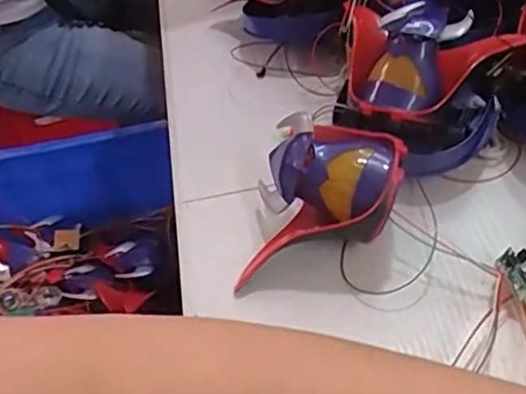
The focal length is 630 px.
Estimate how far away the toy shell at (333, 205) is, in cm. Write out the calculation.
Opposite edges: (287, 116), (240, 290)
True size ≈ 10.5 cm
Apparent size = √((287 − 240)² + (290 − 116)²) = 180 px
Depth = focal length × true size / apparent size = 630 × 10.5 / 180 = 36.8 cm
